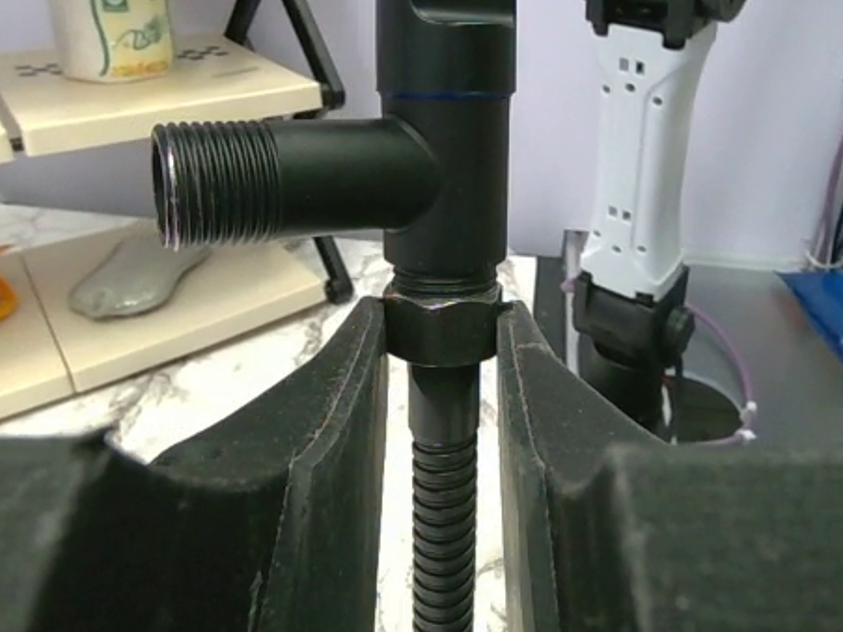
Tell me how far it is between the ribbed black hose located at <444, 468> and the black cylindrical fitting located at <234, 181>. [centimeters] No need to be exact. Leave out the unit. 7
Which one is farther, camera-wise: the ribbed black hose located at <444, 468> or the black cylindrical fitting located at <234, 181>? ribbed black hose
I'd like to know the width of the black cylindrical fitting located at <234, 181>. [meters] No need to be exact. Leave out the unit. 0.02
